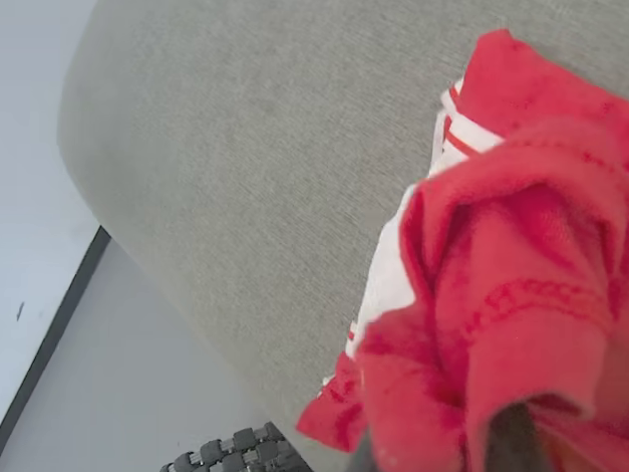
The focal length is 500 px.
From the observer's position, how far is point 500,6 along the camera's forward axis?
0.685ft

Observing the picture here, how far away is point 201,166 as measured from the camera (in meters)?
0.338

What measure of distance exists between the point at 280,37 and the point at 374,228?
14.0 centimetres

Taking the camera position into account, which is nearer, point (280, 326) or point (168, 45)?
point (280, 326)

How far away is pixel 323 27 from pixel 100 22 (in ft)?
0.813

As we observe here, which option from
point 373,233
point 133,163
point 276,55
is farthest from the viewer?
point 133,163

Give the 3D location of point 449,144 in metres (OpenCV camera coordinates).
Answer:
(0.055, -0.038, 0.201)

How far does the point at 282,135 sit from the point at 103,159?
0.188 m

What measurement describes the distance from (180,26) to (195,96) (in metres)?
0.062

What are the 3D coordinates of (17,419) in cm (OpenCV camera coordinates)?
(-51.5, 32.6, 100.5)

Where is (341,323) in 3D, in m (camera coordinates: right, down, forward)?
(0.013, 0.043, 0.245)

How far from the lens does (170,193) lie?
357mm

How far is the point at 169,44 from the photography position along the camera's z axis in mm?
380

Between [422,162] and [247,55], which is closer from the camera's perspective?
[422,162]

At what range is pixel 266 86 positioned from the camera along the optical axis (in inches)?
12.06

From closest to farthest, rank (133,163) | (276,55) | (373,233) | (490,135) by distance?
(490,135) < (373,233) < (276,55) < (133,163)

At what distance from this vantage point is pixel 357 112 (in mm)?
256

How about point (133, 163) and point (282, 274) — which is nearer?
point (282, 274)

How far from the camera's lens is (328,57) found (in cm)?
27.7

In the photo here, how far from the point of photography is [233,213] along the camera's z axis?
311mm

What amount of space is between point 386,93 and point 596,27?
10.2 centimetres

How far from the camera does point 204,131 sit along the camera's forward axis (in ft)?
1.114
